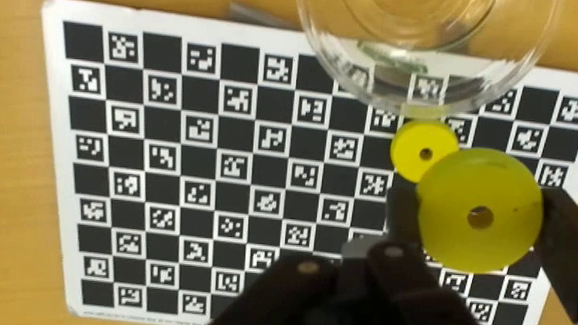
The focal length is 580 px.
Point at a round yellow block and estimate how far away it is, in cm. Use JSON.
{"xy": [489, 237], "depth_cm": 16.3}
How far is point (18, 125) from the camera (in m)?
0.333
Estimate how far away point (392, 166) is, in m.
0.324
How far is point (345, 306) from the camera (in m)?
0.116
